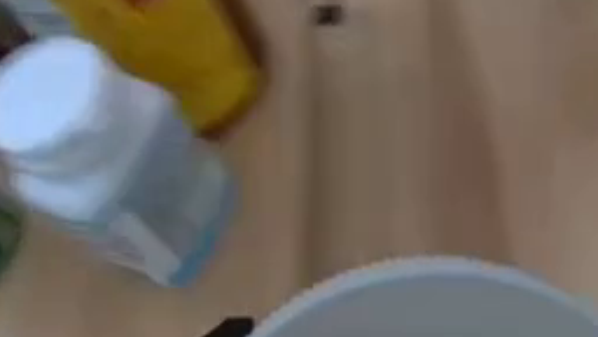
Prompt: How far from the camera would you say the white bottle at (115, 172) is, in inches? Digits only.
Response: 8.5

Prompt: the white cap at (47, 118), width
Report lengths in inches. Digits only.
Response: 1.5

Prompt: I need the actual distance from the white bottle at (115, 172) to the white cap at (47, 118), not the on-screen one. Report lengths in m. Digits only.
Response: 0.024

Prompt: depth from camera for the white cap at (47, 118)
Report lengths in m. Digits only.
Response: 0.202

